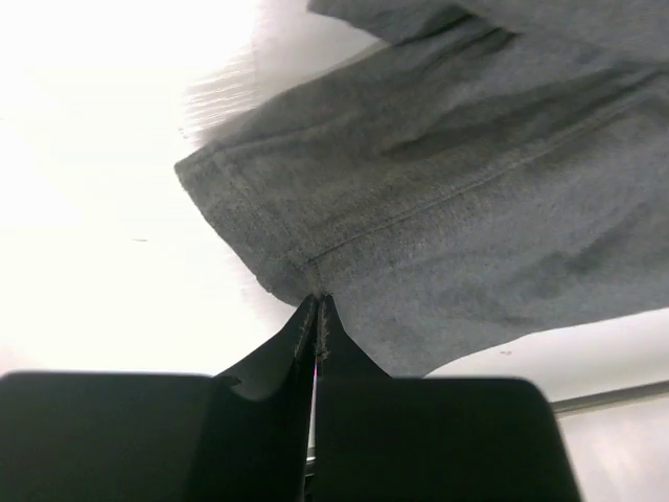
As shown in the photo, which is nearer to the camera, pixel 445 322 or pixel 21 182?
pixel 21 182

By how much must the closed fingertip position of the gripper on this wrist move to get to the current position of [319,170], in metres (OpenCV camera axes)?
(-0.001, -0.053, 0.029)

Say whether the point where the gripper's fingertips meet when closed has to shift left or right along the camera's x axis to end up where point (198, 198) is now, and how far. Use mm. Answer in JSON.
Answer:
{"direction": "left", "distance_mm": 52}

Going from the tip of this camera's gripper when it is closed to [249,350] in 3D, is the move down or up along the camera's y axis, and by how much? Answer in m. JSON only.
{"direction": "down", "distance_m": 0.050}

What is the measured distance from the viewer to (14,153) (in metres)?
0.188

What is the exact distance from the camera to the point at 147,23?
0.533 ft

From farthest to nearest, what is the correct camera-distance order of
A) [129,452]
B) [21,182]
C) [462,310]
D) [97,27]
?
[462,310], [21,182], [97,27], [129,452]

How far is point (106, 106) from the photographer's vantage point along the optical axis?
0.589ft

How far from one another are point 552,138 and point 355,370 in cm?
15.0

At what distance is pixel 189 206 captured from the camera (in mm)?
213

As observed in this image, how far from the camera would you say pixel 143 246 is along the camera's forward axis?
0.225 metres

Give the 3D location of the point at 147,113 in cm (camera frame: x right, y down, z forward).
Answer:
(-8.4, -6.3, 18.3)

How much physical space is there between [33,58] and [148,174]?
0.062 m

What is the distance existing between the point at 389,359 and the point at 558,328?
124 millimetres

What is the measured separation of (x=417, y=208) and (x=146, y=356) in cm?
21.2

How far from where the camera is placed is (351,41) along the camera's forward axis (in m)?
0.173

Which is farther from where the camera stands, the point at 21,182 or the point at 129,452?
the point at 21,182

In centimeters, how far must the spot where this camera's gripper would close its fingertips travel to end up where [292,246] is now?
3.3

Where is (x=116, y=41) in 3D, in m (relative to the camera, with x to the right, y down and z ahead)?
(-0.089, -0.087, 0.165)

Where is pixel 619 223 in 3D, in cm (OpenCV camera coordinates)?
(15.6, -1.7, 22.3)

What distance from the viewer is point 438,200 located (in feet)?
0.569

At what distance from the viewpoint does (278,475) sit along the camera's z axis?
0.210 ft

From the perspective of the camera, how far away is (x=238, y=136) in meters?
0.177

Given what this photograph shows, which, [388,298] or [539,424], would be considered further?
[388,298]

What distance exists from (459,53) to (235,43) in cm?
9.3

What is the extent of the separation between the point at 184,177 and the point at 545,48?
15.8 centimetres

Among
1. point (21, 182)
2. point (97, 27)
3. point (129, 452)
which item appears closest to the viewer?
point (129, 452)
